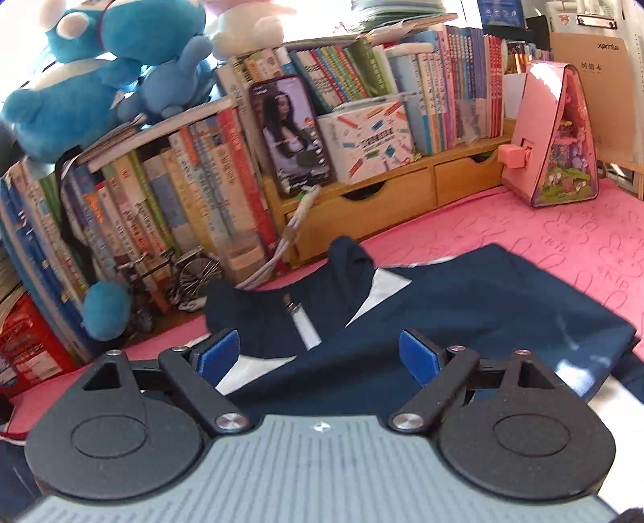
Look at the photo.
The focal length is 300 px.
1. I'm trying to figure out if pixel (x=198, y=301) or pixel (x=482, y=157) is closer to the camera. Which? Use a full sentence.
Comparing how far pixel (x=198, y=301) and pixel (x=482, y=157) are from the camera, the nearer is pixel (x=198, y=301).
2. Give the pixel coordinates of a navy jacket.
(x=463, y=318)
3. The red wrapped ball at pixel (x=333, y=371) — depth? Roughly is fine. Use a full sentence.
I can't find the red wrapped ball in this picture.
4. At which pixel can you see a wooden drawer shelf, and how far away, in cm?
(x=387, y=201), 42 cm
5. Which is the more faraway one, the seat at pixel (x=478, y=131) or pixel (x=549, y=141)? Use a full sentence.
I don't see the seat anywhere in the frame.
